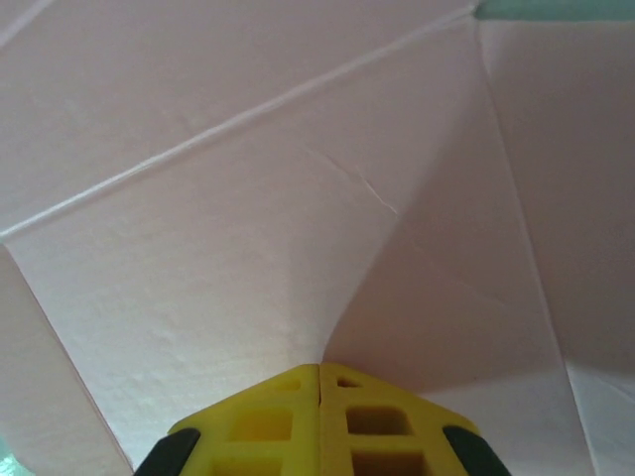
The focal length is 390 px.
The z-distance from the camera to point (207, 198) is 8.9 centimeters.
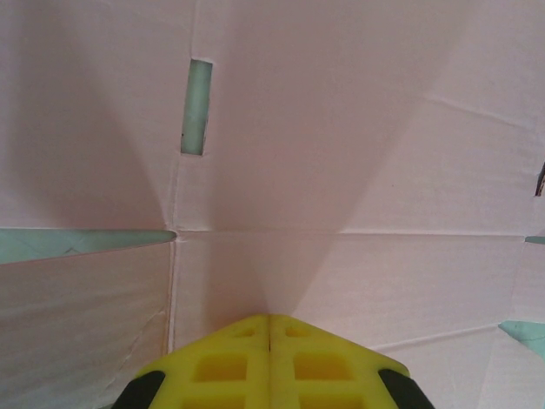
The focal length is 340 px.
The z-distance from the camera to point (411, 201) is 11.0 centimeters.
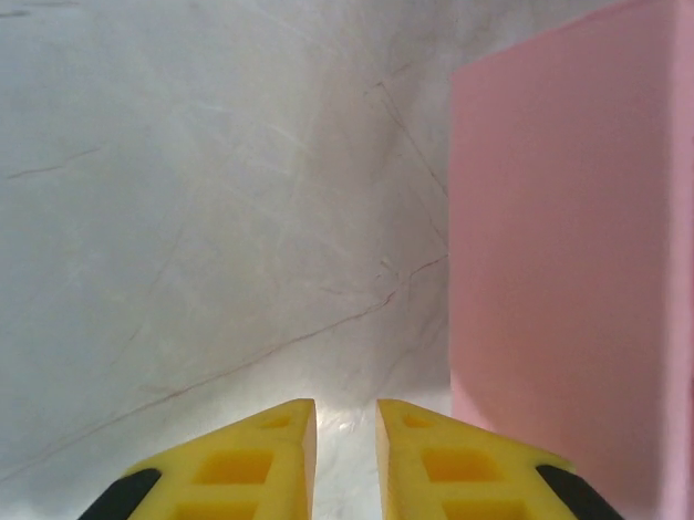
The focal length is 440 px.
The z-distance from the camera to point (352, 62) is 11.0 centimeters.
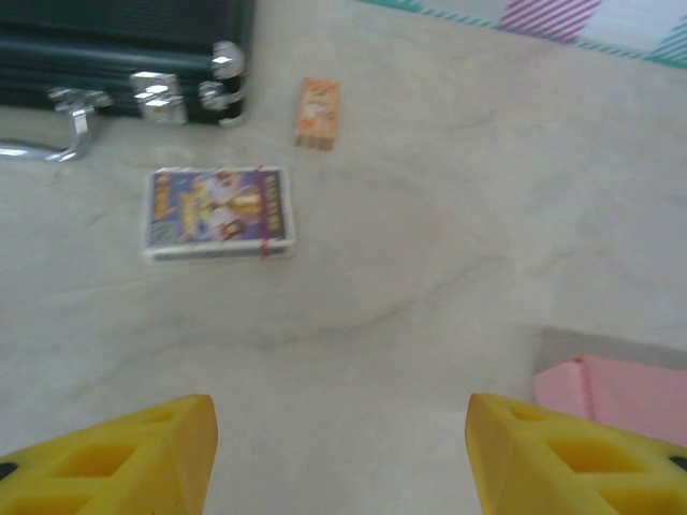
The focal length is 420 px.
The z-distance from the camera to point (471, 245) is 29.8 centimeters.
